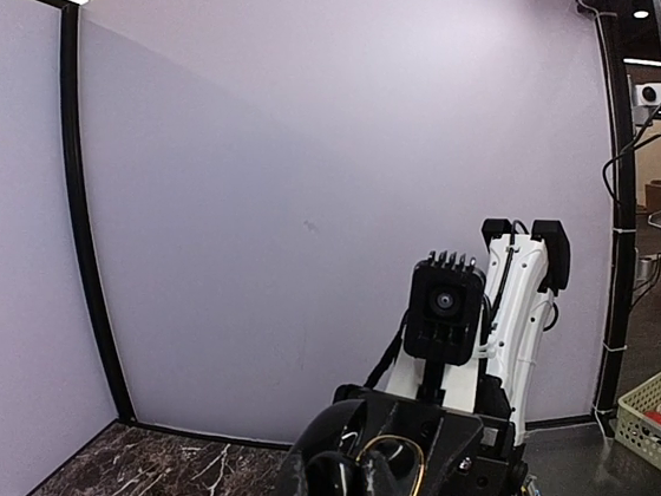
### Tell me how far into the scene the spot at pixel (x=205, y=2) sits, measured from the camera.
61.5 cm

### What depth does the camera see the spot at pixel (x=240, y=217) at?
68.2 cm

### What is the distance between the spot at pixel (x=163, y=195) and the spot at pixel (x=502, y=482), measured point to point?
70.5 cm

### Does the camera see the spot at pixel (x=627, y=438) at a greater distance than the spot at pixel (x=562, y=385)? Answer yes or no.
No

